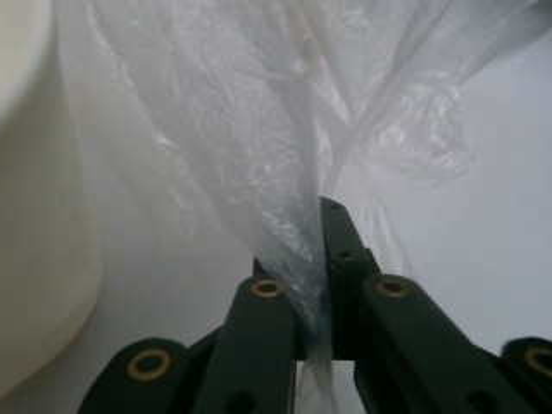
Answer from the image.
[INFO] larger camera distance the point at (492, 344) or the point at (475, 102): The point at (475, 102)
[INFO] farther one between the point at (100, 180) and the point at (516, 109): The point at (516, 109)
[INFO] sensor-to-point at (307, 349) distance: 2.9 inches
